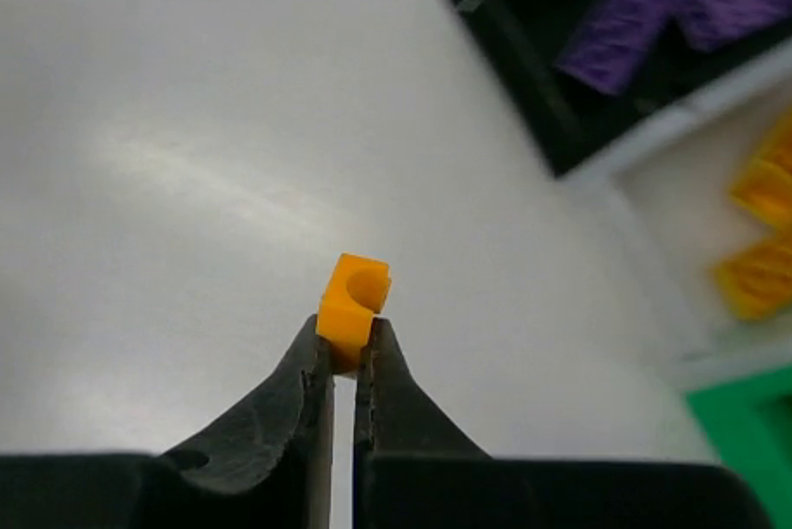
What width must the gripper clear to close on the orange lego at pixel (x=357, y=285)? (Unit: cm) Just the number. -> 1.1
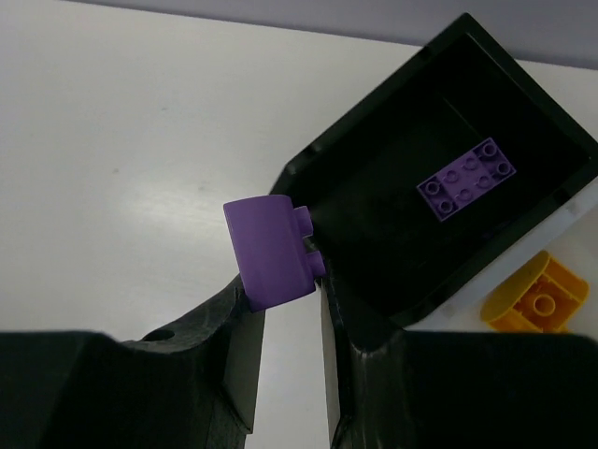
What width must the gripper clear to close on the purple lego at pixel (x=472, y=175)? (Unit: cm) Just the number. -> 3.1
